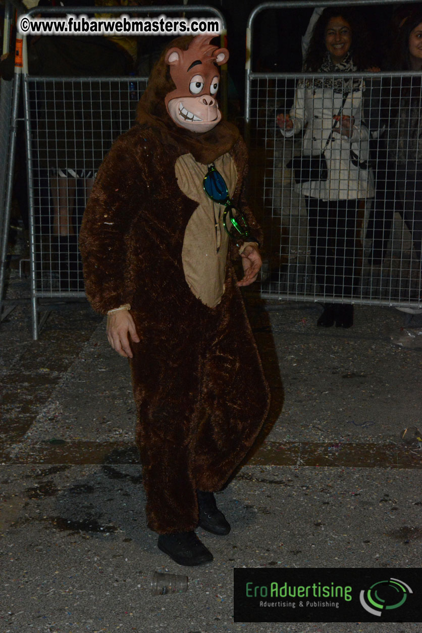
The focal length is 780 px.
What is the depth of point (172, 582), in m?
2.959
